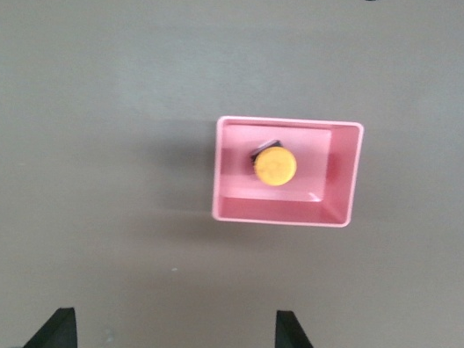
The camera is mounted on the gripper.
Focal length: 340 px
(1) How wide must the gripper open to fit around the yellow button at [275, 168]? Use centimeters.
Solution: I'd estimate 4.1 centimeters.
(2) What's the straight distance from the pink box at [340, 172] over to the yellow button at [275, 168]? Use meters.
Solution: Roughly 0.092 meters in a straight line.
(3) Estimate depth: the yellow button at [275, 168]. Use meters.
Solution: It's roughly 0.339 meters from the lens.
